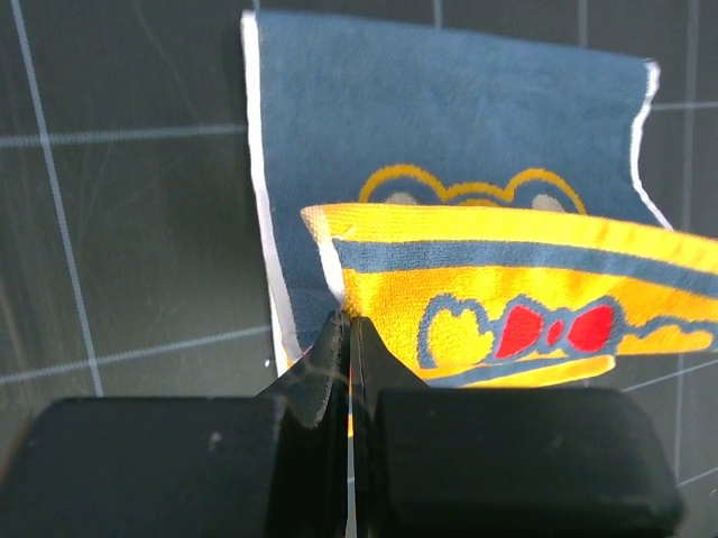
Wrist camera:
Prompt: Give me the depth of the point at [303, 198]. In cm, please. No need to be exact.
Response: 24 cm

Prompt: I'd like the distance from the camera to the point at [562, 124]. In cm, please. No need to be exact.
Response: 29 cm

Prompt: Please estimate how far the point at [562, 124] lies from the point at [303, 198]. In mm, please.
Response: 181 mm

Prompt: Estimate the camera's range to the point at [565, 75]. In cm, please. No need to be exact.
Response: 28 cm

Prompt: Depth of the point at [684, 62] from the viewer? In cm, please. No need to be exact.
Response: 32 cm

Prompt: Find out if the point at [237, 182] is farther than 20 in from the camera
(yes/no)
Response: no

